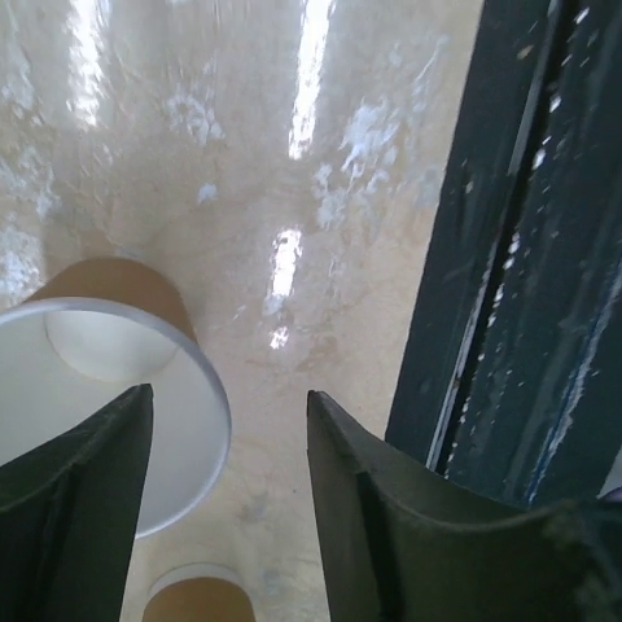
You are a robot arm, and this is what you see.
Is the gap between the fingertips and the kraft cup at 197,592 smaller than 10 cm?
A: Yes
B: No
B
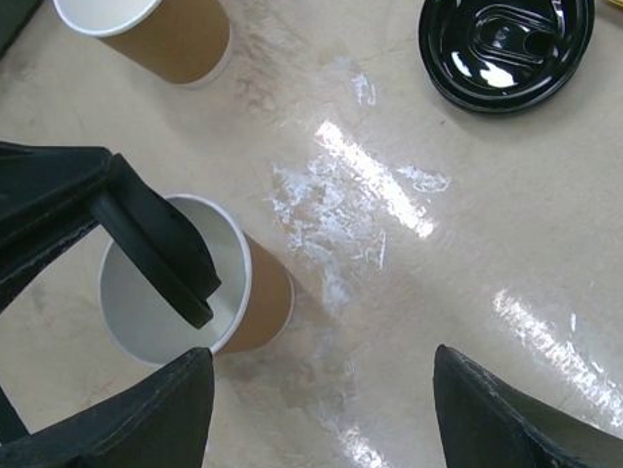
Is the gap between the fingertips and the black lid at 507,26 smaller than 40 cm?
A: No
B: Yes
B
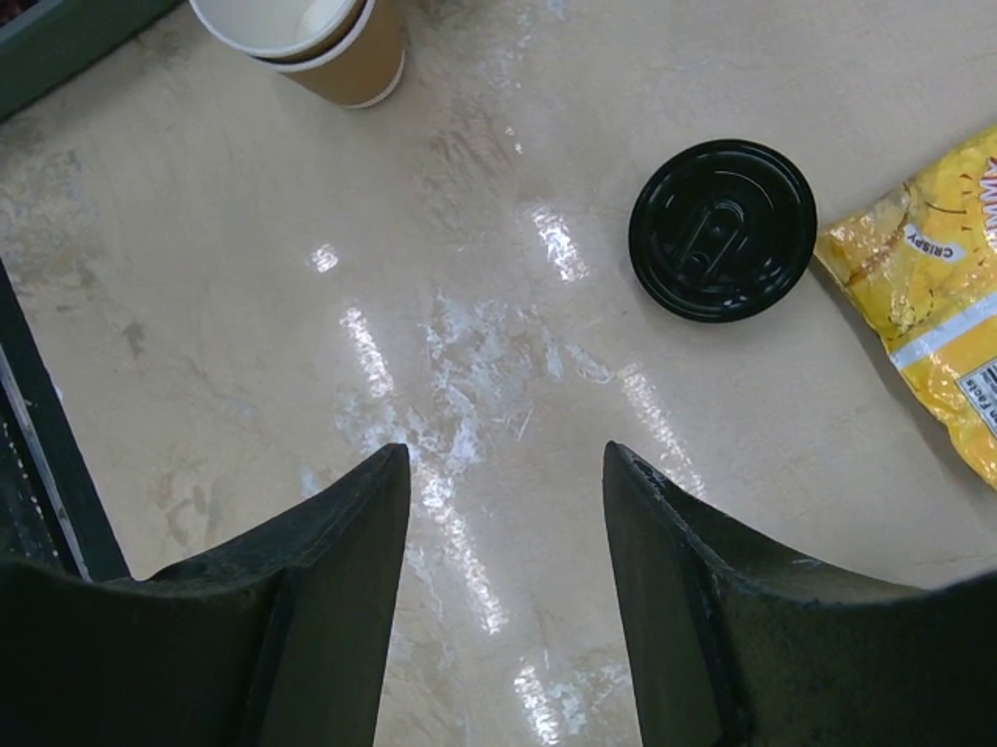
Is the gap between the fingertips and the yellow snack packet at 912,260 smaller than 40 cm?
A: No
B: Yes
B
